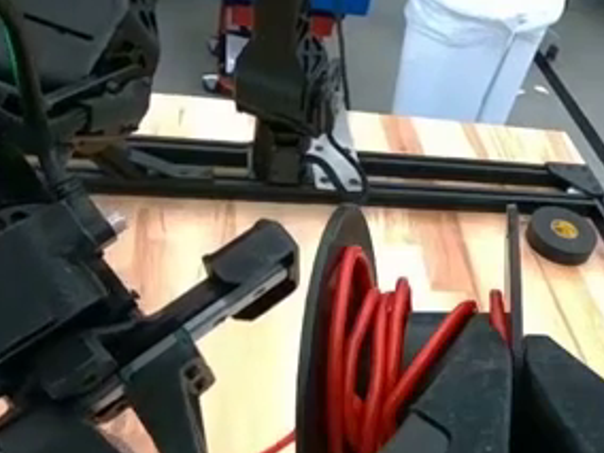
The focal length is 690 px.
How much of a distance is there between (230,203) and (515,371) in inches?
24.72

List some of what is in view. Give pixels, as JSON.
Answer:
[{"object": "black reel", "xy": [315, 345]}, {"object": "wound cord", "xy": [441, 347]}]

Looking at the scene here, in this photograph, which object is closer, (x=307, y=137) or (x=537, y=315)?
(x=537, y=315)

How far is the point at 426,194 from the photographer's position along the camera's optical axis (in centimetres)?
73.3

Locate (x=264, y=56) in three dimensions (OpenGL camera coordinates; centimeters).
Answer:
(-2.9, 14.8, -62.3)

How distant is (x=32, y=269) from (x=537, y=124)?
2480mm

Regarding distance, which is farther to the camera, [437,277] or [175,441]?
[437,277]

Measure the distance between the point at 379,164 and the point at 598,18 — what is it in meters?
3.186

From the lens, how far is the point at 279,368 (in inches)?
22.04

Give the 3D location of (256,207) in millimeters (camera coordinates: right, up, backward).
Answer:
(-41, 19, -706)

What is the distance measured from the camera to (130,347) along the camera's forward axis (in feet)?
0.883

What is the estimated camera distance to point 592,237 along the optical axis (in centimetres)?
71.2

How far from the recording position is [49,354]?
0.254 meters

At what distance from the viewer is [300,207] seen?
28.12 inches

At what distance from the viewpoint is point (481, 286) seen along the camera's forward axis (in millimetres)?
658

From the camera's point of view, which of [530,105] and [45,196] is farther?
[530,105]

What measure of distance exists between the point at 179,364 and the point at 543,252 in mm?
528

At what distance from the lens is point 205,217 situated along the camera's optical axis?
68.6 centimetres
